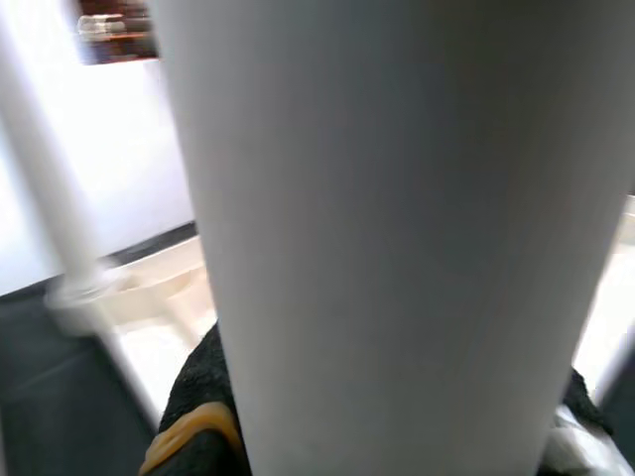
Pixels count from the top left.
the point at 379,51 distance to camera (centimeters): 4
camera range to the point at 375,393 (centimeters): 6
the point at 407,286 depth from viewpoint (centimeters): 5
closest between the point at 216,416 and the point at 560,39: point at 560,39
